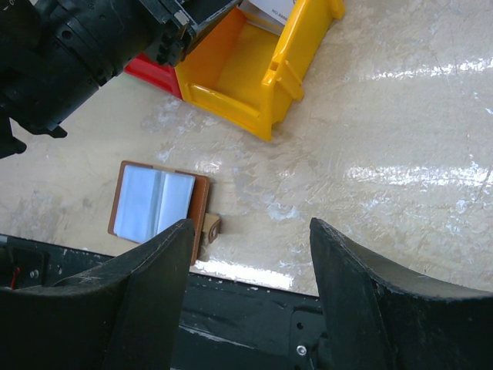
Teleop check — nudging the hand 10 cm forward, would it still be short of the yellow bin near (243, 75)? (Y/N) Y
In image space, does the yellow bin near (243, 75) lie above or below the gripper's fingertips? above
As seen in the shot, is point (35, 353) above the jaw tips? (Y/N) N
